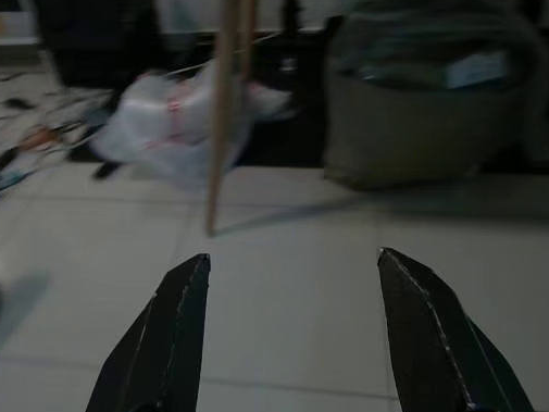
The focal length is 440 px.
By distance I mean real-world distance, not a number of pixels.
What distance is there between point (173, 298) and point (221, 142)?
986 millimetres

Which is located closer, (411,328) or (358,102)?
(411,328)

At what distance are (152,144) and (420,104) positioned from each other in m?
0.76

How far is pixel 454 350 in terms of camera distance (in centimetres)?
7.5

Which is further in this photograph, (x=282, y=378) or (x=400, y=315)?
(x=282, y=378)

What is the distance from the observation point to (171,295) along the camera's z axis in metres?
0.09

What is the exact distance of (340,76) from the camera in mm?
1141

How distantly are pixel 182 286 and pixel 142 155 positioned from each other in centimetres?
130.1

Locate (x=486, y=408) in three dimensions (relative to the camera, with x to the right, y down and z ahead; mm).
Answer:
(31, 30, 66)

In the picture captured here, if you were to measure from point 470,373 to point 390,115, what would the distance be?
108.3cm

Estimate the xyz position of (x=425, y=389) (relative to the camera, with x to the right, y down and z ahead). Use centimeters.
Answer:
(2.7, 3.3, 8.1)

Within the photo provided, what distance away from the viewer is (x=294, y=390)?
2.967 feet

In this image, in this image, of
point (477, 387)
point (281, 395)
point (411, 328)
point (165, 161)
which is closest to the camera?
point (477, 387)

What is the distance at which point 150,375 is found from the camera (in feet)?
0.23

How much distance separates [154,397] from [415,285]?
0.177 ft

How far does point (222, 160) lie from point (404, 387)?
3.325 ft

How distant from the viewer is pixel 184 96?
52.49 inches

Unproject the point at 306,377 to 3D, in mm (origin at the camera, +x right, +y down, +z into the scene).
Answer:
(66, 357, 922)

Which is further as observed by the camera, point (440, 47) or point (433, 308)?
point (440, 47)

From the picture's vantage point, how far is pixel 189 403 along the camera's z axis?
0.266 ft

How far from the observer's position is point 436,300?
0.281 ft

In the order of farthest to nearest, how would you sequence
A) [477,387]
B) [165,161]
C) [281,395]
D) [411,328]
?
[165,161]
[281,395]
[411,328]
[477,387]

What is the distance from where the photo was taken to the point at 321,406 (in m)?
0.88
